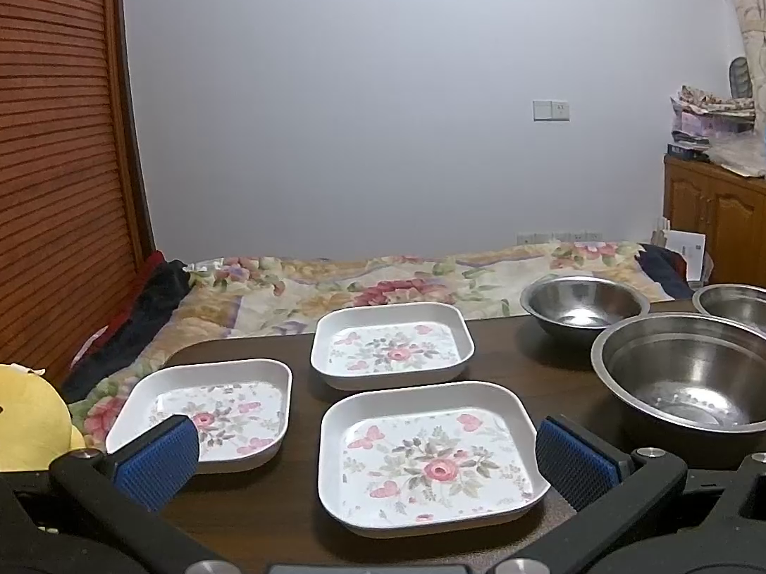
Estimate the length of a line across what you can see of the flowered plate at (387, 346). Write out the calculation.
True size ≈ 15.4 cm
Edges: (311, 353), (470, 337)
Size in pixels = sqrt((470 - 311)^2 + (353 - 337)^2) = 160 px
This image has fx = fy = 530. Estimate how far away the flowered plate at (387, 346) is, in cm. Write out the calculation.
Distance from the camera = focal length * true size / size in pixels = 530 * 15.4 / 160 = 51.0 cm
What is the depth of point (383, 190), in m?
2.290
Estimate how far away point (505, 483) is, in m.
0.324
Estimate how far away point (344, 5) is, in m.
1.998
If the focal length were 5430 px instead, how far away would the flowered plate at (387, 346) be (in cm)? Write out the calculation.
Distance from the camera = focal length * true size / size in pixels = 5430 * 15.4 / 160 = 522.6 cm
